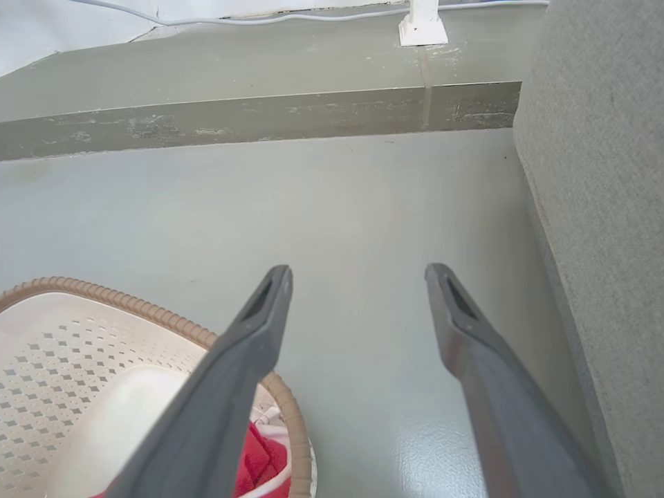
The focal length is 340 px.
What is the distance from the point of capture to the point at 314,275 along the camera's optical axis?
15.42 inches

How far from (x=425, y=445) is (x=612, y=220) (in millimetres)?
223

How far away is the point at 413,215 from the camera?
16.58 inches

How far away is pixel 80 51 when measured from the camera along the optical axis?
0.678m

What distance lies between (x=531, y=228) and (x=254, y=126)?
41.3cm

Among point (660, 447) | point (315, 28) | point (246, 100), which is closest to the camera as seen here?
point (660, 447)

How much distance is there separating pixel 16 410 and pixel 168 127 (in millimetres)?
417

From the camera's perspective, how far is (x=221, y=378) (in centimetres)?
6.9

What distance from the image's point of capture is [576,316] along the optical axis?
0.729 feet

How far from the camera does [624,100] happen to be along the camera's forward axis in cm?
16.9

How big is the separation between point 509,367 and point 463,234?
1.139ft

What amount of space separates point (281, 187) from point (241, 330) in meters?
0.416

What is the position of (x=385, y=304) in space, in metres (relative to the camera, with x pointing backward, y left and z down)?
(-0.359, -0.057, 0.060)

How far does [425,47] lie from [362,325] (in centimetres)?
43.8

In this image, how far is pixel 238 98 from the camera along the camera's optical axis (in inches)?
19.36

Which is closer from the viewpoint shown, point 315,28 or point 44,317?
point 44,317

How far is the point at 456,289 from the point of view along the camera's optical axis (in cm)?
9.3

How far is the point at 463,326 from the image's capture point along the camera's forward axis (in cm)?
8.1

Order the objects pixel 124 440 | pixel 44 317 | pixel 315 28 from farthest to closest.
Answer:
pixel 315 28 → pixel 124 440 → pixel 44 317

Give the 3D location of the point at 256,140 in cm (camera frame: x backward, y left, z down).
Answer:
(-54.3, 12.0, -17.2)

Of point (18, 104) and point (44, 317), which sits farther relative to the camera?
point (18, 104)

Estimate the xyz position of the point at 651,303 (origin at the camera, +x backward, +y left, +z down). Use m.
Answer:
(-0.152, -0.152, 0.026)

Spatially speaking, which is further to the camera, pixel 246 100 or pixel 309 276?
pixel 246 100
